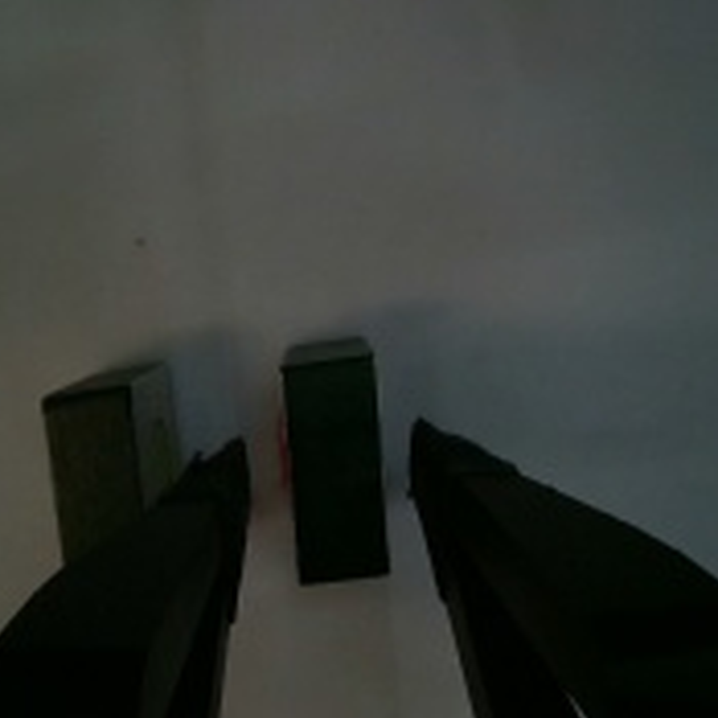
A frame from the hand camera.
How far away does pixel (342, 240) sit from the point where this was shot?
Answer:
17.4 centimetres
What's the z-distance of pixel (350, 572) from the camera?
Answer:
14.5 centimetres
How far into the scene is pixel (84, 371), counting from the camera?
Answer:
17.2 centimetres
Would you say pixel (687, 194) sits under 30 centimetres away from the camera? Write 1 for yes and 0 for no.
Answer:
1
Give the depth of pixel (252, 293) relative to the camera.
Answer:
17.3 centimetres
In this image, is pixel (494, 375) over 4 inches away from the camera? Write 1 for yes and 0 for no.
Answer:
1
